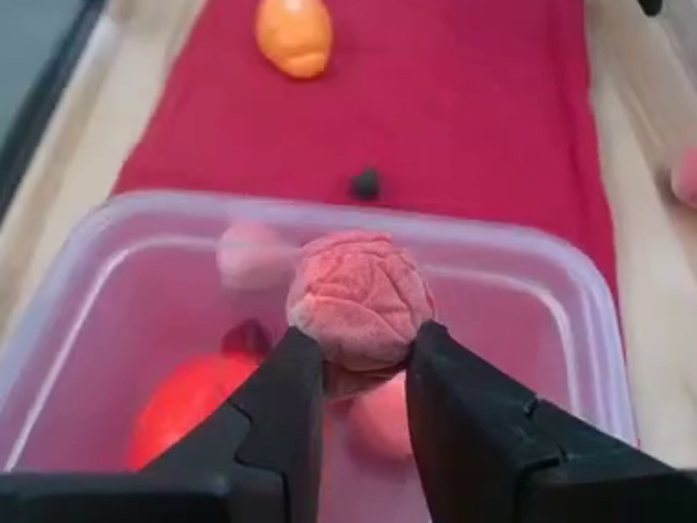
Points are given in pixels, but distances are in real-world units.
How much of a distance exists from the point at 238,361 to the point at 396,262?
0.094 metres

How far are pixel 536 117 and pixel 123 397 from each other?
247mm

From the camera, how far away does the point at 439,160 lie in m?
0.302

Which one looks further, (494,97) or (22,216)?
(494,97)

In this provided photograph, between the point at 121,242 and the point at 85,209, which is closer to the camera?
the point at 121,242

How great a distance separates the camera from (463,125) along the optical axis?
31.7 centimetres

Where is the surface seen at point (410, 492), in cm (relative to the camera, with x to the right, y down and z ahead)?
(2.1, 7.8, 20.4)

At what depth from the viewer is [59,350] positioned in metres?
0.177

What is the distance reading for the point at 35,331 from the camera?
0.167 metres

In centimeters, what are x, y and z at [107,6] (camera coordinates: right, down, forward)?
(-16.7, -17.6, 39.1)

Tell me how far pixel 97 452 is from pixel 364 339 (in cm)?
13.9

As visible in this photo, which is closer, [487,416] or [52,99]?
[487,416]

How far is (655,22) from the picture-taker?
0.380 meters

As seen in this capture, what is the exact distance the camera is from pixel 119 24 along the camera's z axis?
37.7 centimetres

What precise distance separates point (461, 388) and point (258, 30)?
310mm

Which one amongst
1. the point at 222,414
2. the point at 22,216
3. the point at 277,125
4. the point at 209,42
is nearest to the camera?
the point at 222,414

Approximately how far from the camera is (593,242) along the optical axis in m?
0.272

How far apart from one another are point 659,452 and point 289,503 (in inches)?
7.69

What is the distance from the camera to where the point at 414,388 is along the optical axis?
10.1 cm

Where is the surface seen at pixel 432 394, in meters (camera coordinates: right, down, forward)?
(0.012, 0.020, 0.091)

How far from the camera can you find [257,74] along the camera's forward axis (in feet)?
1.120

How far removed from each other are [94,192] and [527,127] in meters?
0.227

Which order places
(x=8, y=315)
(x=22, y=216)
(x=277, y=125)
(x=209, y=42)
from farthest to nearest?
(x=209, y=42) → (x=277, y=125) → (x=22, y=216) → (x=8, y=315)
